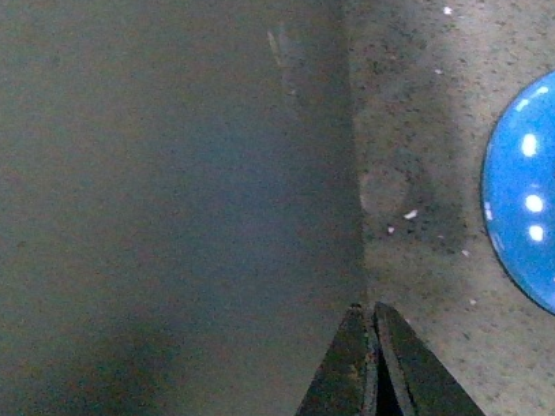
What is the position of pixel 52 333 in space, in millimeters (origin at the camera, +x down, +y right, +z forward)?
(17, -30, 75)

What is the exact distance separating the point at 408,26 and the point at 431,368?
0.765 ft

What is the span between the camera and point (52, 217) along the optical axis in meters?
0.077

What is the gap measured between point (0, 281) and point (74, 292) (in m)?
0.012

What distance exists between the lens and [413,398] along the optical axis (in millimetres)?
74

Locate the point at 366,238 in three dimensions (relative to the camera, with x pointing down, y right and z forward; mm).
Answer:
(15, 44, 266)

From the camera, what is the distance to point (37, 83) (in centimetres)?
7.6

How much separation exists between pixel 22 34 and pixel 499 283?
0.830ft

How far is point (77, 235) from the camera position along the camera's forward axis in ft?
0.264

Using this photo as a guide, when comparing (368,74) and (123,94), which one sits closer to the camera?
(123,94)

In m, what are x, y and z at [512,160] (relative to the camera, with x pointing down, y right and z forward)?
(-0.024, 0.116, 0.260)

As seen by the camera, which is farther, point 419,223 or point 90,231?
point 419,223

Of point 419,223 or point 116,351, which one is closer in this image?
point 116,351

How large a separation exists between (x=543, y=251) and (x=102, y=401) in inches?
9.20

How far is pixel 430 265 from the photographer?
0.268m

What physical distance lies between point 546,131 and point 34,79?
248 millimetres

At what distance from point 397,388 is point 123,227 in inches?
1.97

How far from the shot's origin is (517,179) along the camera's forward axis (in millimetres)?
258

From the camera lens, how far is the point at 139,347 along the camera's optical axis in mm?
91

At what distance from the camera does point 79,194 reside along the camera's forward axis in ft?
0.269

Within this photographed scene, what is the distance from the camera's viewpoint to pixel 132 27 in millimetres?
98
